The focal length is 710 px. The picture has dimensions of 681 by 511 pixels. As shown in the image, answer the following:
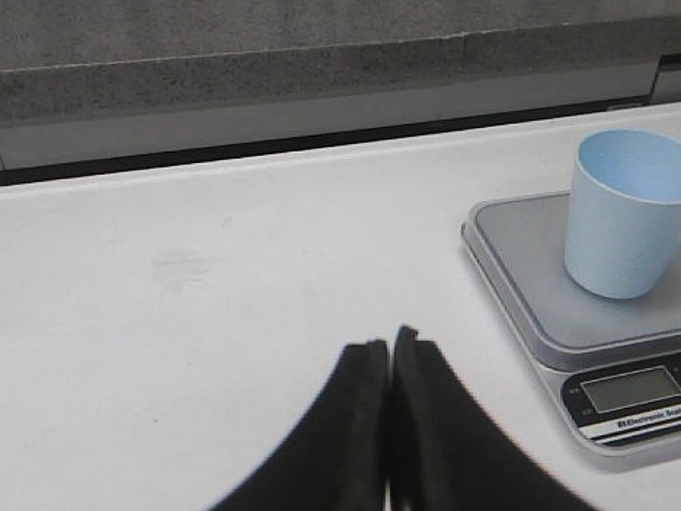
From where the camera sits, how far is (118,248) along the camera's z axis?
1.711 feet

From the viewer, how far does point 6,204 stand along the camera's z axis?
0.559 meters

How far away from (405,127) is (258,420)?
333 millimetres

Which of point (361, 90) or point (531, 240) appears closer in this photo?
point (531, 240)

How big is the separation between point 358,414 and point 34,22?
58.5cm

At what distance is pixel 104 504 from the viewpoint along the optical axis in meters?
0.370

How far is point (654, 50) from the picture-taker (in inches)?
25.42

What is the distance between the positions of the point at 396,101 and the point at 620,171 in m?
0.243

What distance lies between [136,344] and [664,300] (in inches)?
12.76

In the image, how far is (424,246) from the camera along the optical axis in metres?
0.523

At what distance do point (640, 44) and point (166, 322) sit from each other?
48.5cm

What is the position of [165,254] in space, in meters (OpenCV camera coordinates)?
(-0.124, -0.001, 0.516)

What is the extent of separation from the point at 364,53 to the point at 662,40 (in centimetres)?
29.1

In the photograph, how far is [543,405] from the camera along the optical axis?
412 mm

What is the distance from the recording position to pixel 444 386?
9.9 cm

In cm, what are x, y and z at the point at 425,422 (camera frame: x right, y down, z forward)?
(1.0, 2.1, 8.8)

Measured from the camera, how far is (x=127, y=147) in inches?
23.31

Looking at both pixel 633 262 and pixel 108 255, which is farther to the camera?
pixel 108 255

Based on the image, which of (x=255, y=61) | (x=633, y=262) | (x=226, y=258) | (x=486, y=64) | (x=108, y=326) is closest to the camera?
(x=633, y=262)

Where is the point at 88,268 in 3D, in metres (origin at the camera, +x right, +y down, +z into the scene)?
(-0.172, 0.008, 0.505)

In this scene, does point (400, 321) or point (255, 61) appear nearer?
point (400, 321)

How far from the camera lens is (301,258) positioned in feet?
1.683

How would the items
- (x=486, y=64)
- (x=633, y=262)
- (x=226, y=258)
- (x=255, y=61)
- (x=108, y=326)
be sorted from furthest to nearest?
(x=486, y=64) → (x=255, y=61) → (x=226, y=258) → (x=108, y=326) → (x=633, y=262)
